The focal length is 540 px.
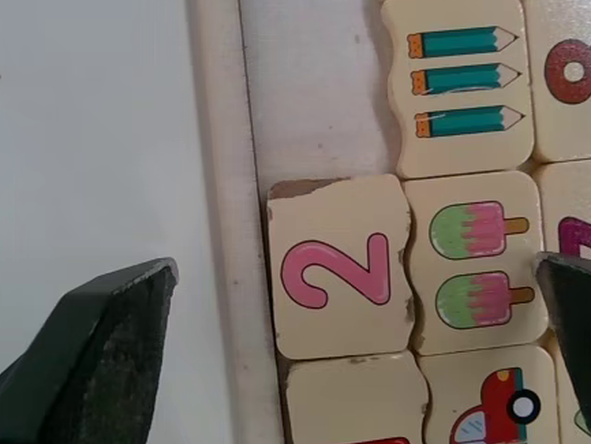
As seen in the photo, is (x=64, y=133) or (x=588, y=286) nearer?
(x=588, y=286)

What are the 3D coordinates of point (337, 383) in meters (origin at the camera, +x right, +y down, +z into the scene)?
(0.008, 0.031, 0.104)

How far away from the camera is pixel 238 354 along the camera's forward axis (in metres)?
0.108

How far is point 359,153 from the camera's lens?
106mm

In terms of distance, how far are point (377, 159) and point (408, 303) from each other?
29mm

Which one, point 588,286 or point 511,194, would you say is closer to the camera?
point 588,286

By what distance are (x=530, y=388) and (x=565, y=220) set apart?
0.111 feet

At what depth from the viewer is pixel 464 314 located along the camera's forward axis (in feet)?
0.344

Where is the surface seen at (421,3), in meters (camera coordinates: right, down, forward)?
(0.024, -0.042, 0.102)

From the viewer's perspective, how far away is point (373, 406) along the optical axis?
104mm

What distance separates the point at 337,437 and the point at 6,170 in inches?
3.30

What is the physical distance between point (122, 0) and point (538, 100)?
84 millimetres

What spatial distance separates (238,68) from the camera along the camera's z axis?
0.345 ft

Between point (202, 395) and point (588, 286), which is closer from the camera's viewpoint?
point (588, 286)

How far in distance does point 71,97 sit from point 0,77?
0.047ft

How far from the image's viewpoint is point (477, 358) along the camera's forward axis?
0.105 meters

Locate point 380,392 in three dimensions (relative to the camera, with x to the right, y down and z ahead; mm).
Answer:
(16, 33, 104)

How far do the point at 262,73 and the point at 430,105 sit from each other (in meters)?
0.033

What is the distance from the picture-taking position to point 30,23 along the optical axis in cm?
10.6

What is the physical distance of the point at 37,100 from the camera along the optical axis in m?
0.106

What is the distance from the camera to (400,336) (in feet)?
0.344
